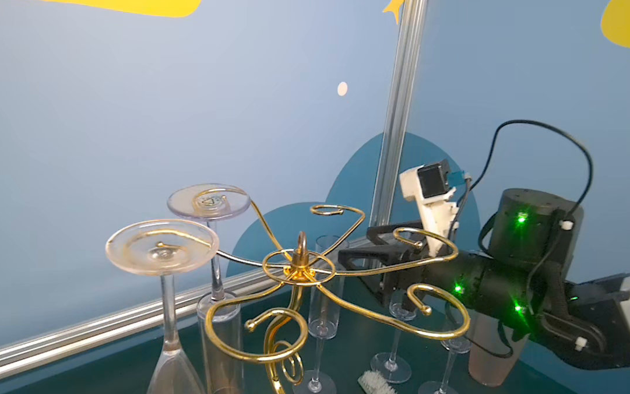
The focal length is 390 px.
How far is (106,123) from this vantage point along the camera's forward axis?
533mm

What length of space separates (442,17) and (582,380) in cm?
68.4

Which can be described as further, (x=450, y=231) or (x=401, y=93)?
(x=401, y=93)

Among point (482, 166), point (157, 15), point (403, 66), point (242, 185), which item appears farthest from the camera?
point (403, 66)

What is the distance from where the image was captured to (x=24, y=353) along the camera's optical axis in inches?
19.83

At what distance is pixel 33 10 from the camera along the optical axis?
0.46 metres

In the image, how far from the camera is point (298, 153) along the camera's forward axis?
0.78 metres

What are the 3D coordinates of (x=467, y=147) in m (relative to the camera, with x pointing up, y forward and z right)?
(0.086, 0.819, 0.306)

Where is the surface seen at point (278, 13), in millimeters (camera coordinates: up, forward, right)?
(268, 663, -60)

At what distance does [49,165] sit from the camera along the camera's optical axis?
50.0cm

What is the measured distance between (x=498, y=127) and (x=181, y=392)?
0.68 meters

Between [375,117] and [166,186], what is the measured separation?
482 millimetres

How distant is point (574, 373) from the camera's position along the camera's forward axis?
2.282 ft

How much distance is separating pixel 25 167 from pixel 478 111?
2.469 feet

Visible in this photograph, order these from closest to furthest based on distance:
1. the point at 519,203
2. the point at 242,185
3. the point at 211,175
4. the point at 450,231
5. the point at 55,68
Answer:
the point at 519,203 < the point at 450,231 < the point at 55,68 < the point at 211,175 < the point at 242,185

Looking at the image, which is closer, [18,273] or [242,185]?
[18,273]

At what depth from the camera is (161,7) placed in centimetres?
54.4

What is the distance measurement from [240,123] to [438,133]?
432 mm

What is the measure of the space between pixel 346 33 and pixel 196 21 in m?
0.30

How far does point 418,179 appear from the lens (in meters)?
0.41

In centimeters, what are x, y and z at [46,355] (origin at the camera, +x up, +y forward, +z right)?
(-20.9, 51.9, -37.9)

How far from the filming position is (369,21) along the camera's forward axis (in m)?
0.80
